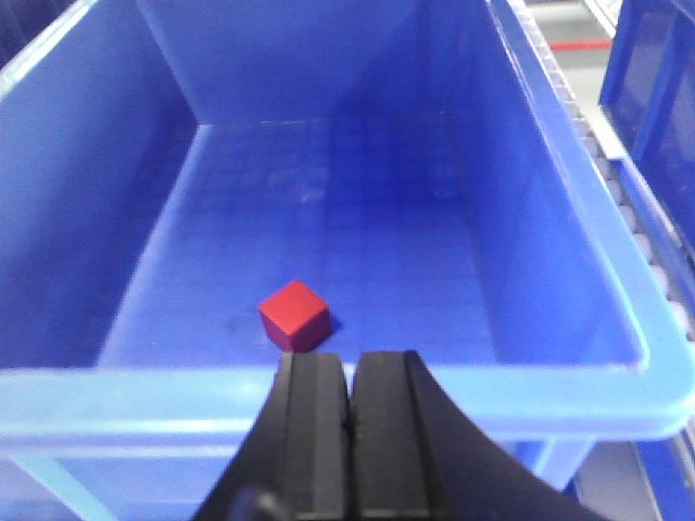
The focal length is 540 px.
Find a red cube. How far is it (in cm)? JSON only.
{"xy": [295, 317], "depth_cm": 36.7}
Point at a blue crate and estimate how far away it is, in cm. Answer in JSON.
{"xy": [203, 154], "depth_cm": 58.5}
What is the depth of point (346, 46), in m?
0.565
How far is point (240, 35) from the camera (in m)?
0.563
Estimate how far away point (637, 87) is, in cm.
52.0
